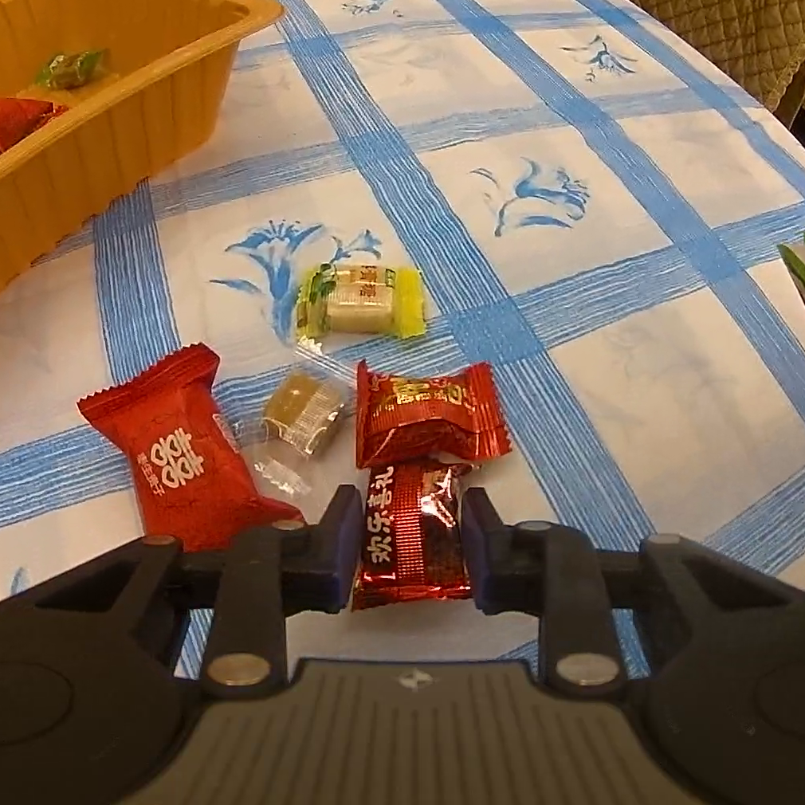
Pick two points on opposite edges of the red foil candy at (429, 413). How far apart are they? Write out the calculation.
Real size ≈ 4.5 cm
Edge pixels: (355, 415), (503, 413)
Size in the image = √((503 − 355)² + (415 − 413)²) = 148 px
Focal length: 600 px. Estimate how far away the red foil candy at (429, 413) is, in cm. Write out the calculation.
Depth = focal length × real size ÷ size in the image = 600 × 4.5 ÷ 148 = 18.2 cm
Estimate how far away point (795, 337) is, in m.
0.22
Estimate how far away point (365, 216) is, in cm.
23.8
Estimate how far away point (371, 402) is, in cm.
17.5
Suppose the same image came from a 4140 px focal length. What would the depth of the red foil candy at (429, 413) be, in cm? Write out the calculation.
Depth = focal length × real size ÷ size in the image = 4140 × 4.5 ÷ 148 = 125.9 cm
